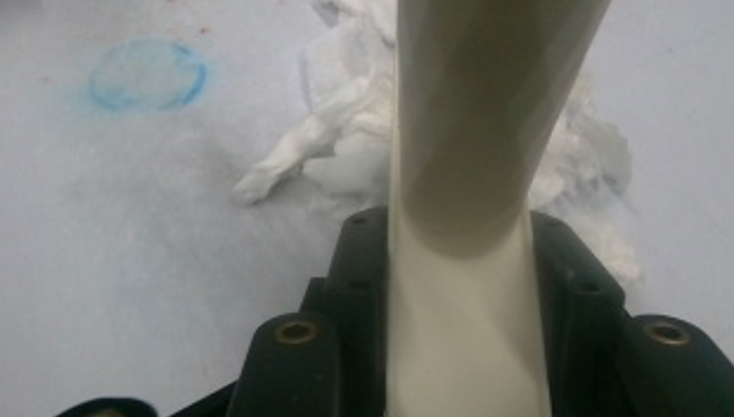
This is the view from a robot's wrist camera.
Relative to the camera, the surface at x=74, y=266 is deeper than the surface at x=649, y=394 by 12.8 cm.
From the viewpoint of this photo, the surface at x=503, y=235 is 9.4 cm away.
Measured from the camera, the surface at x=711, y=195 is 21.0 cm away.
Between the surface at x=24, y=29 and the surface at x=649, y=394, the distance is 28.9 cm.
